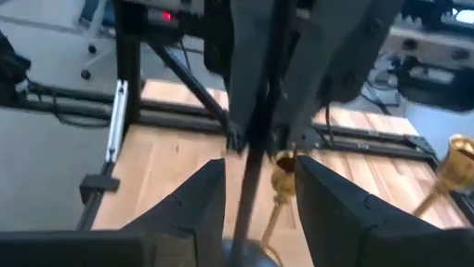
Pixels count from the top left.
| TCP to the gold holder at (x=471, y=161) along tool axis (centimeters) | 7.8 |
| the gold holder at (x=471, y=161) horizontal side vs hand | right |
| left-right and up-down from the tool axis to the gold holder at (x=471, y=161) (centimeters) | 14.6 right, then 4.0 down |
